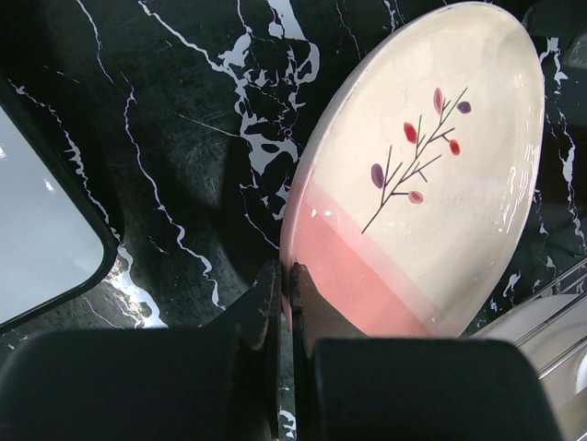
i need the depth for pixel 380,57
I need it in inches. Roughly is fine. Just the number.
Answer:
5
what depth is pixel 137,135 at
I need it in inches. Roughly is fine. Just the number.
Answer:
7
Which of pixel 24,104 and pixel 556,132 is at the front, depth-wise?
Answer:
pixel 24,104
